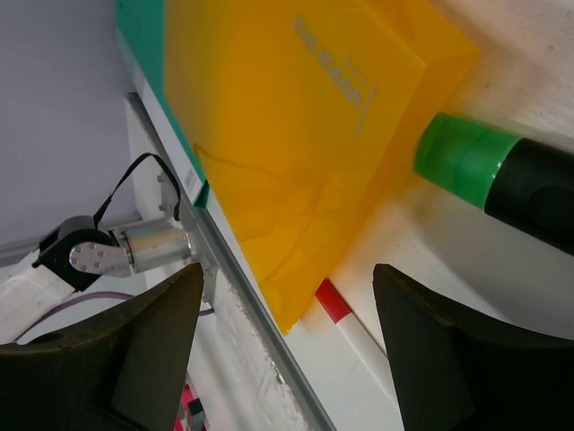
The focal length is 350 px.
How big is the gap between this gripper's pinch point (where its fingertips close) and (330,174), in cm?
4.8

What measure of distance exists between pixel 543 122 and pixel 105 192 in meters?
0.77

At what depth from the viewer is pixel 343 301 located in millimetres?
222

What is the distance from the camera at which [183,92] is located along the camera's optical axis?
0.35 m

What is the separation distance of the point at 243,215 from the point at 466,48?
215mm

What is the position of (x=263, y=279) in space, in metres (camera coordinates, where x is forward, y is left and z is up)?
(0.282, 0.023, -0.049)

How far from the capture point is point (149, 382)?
0.09m

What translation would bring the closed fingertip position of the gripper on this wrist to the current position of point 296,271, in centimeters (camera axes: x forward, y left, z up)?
(8.0, -0.5, -1.1)

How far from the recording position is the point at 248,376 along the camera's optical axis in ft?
1.38

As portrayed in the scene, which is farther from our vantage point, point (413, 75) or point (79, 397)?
point (413, 75)

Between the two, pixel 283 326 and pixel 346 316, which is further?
pixel 283 326

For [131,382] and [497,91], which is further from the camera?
[497,91]

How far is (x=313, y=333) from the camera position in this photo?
0.27 meters

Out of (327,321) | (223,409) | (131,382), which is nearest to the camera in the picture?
(131,382)

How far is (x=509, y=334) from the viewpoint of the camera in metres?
0.07

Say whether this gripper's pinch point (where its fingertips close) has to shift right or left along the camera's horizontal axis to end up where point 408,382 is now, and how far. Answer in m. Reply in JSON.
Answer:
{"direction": "right", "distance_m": 0.038}

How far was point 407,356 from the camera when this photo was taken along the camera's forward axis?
10.7cm

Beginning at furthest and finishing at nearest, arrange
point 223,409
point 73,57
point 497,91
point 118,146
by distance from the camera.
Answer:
1. point 118,146
2. point 223,409
3. point 73,57
4. point 497,91

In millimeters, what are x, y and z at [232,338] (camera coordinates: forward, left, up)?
(439, 73, -151)

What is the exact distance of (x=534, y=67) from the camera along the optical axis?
10.7 centimetres

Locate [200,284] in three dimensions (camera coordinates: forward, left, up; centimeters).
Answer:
(14.9, 3.8, -2.8)

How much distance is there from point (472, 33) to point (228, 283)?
33.6 cm

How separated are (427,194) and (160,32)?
0.34m

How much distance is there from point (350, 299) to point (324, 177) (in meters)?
0.09

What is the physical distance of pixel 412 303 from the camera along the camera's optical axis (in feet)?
0.34

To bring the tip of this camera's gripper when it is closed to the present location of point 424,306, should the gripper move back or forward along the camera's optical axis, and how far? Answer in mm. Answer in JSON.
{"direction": "back", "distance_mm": 53}

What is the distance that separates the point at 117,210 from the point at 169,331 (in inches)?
29.51
